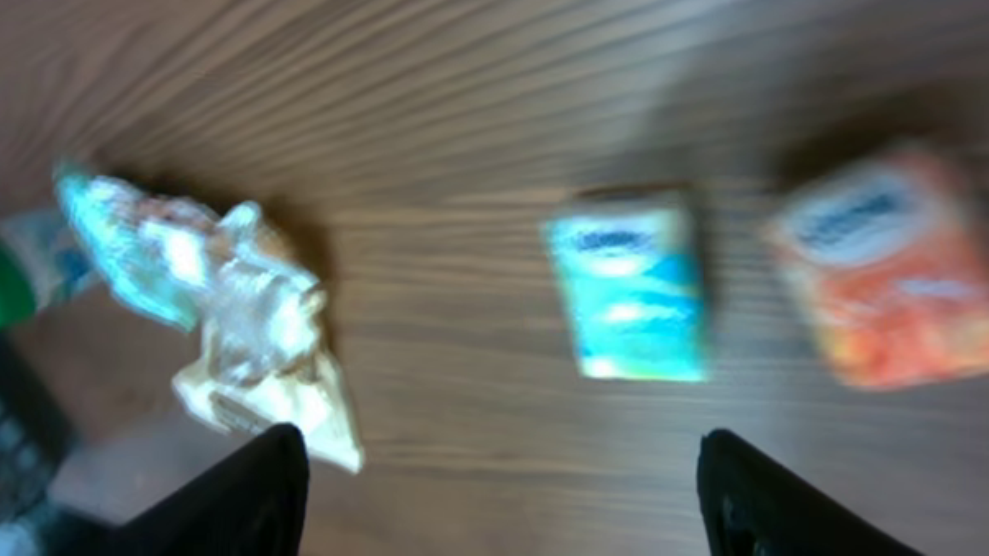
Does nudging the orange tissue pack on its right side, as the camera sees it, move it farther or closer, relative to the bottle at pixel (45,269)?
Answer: closer
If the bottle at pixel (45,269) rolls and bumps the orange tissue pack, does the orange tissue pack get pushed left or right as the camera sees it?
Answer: right
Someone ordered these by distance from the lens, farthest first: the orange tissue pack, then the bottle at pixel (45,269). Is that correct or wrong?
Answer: wrong
